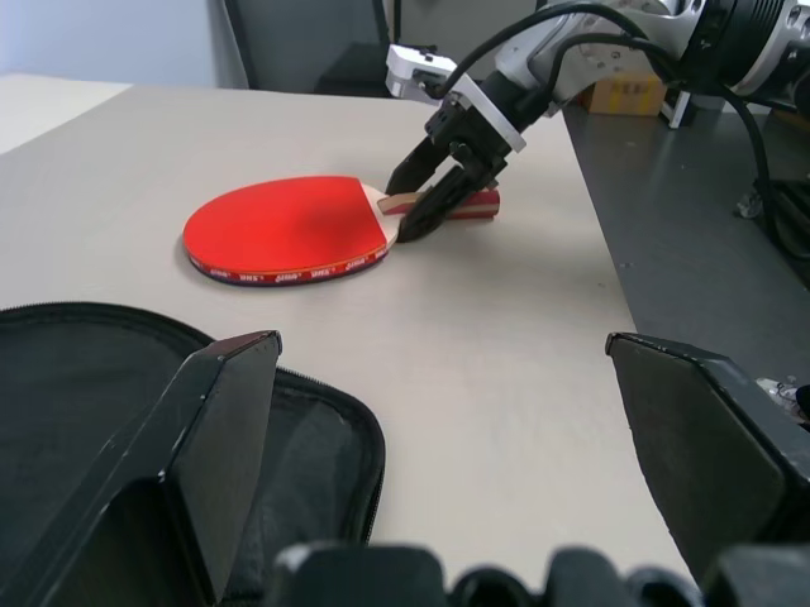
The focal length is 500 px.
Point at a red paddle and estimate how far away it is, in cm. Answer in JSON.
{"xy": [305, 228], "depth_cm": 38.2}
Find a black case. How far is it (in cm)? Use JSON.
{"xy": [158, 483], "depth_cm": 5.7}
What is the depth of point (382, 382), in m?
0.278
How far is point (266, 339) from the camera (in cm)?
9.8
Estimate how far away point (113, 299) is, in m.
0.341
